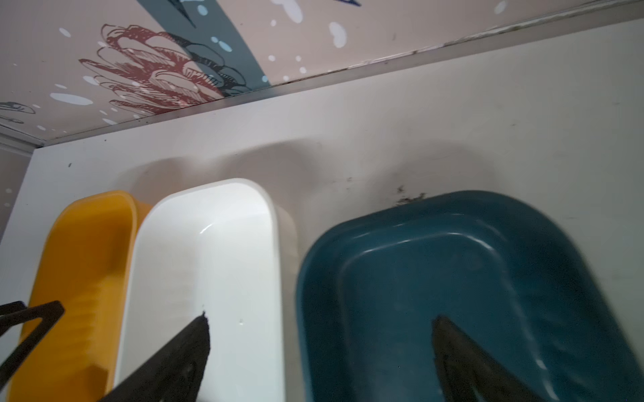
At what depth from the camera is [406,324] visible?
0.611 ft

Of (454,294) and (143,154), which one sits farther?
(143,154)

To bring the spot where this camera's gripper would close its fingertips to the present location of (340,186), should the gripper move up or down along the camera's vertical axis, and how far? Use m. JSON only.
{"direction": "up", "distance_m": 0.063}

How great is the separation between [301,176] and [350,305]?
5.30 inches

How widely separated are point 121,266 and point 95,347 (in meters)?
0.099

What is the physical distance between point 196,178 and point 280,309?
9.14 inches

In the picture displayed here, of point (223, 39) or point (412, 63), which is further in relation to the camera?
point (223, 39)

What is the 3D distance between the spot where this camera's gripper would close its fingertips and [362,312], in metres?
0.117

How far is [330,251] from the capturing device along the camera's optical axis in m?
0.184

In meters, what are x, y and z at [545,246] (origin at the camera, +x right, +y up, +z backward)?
(0.143, -0.028, -0.143)

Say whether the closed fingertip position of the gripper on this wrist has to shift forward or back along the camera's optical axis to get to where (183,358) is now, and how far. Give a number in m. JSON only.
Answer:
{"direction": "back", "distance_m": 0.018}

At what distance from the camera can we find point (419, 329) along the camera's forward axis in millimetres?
183

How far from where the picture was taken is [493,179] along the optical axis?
19.3 cm

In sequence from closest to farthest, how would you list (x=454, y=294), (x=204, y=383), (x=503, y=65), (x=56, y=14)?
(x=454, y=294), (x=503, y=65), (x=204, y=383), (x=56, y=14)

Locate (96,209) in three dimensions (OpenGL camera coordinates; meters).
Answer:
(-0.286, -0.013, -0.287)

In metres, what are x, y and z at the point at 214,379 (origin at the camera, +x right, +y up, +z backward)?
(-0.109, -0.174, -0.232)

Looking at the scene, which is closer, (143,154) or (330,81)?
(330,81)

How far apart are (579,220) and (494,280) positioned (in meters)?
0.073

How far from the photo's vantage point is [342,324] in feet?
0.654

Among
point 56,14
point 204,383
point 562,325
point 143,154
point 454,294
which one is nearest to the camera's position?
point 562,325

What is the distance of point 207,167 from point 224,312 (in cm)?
17.7

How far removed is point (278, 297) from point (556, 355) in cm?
17.9

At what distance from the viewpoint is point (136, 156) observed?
0.370m

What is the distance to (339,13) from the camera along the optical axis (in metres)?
0.242

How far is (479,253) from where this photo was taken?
7.11 inches

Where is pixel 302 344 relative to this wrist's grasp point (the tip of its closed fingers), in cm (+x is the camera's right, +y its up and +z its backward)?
(-1.2, -3.9, -5.4)

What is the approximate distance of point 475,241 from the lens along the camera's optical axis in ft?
0.600
